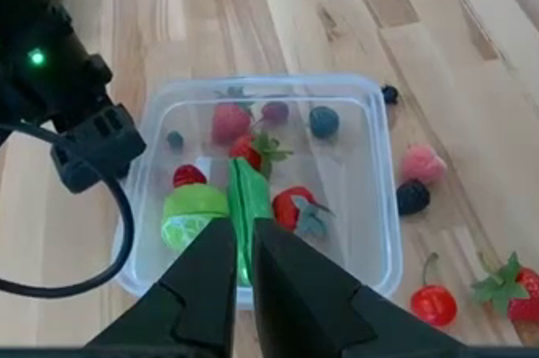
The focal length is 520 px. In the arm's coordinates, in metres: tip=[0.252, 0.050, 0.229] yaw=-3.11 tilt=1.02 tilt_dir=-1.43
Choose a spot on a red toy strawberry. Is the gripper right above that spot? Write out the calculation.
Red toy strawberry: at (511, 288)
Spot straight below the gripper: below the image
Offset right in the image ≈ 0.139 m
Offset up in the image ≈ 0.079 m
Image right, in the arm's axes = (cos(yaw), sin(yaw)) = (cos(-3.11), sin(-3.11)) = (-1.000, -0.032)
Image up, in the arm's axes = (-sin(yaw), cos(yaw)) = (0.032, -1.000)
Move = offset right * image right + offset up * image up = 0.139 * (-1.000, -0.032) + 0.079 * (0.032, -1.000) = (-0.136, -0.083) m
New position = tip + move = (0.252, 0.050) + (-0.136, -0.083) = (0.116, -0.033) m
Distance to move = sqrt((-0.136)^2 + (-0.083)^2) = 0.159 m
Lined up (within 0.02 m)? 0.159 >= 0.02, so no
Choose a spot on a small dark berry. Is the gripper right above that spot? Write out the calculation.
Small dark berry: at (411, 192)
Spot straight below the gripper: below the image
Offset right in the image ≈ 0.097 m
Offset up in the image ≈ 0.154 m
Image right, in the arm's axes = (cos(yaw), sin(yaw)) = (cos(-3.11), sin(-3.11)) = (-1.000, -0.032)
Image up, in the arm's axes = (-sin(yaw), cos(yaw)) = (0.032, -1.000)
Move = offset right * image right + offset up * image up = 0.097 * (-1.000, -0.032) + 0.154 * (0.032, -1.000) = (-0.092, -0.157) m
New position = tip + move = (0.252, 0.050) + (-0.092, -0.157) = (0.160, -0.107) m
Distance to move = sqrt((-0.092)^2 + (-0.157)^2) = 0.182 m
Lined up (within 0.02 m)? 0.182 >= 0.02, so no
